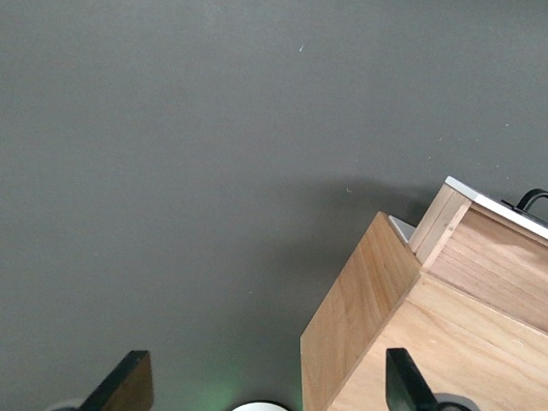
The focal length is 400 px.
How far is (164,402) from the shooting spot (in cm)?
71.9

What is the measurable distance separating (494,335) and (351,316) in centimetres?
16.9

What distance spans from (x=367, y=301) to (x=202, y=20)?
0.411m

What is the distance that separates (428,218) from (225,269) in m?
0.320

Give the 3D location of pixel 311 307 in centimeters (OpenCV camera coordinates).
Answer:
(6.1, 16.8, 65.0)

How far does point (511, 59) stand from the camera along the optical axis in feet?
1.726

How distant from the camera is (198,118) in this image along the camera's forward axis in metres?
0.563

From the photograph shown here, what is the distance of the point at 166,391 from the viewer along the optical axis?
711 mm

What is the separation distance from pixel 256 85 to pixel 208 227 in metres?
0.218

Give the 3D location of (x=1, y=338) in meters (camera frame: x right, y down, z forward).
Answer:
(-0.456, 0.223, 0.683)

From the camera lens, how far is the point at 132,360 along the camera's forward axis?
0.139 metres

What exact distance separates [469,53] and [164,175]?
1.480 ft

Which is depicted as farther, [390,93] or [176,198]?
[176,198]

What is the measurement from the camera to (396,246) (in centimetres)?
48.3

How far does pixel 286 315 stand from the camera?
0.656 meters

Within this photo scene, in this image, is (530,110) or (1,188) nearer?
(530,110)

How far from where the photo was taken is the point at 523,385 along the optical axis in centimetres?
42.7

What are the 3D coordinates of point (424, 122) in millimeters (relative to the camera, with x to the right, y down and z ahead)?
(210, -116, 555)

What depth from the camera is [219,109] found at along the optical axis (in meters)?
0.558

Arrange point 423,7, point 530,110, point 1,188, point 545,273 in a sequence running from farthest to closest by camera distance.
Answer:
point 1,188, point 530,110, point 423,7, point 545,273

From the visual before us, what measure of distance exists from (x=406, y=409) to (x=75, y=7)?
588mm

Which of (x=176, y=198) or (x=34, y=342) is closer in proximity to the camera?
(x=176, y=198)

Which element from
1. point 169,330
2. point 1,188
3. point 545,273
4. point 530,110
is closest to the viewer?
point 545,273
